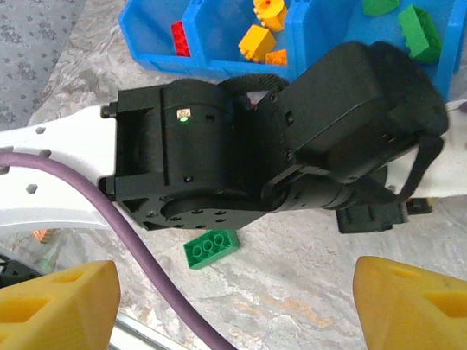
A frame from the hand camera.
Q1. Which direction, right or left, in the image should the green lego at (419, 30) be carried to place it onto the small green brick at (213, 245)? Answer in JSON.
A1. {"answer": "left"}

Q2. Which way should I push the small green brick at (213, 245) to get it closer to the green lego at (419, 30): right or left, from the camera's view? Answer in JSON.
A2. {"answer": "right"}

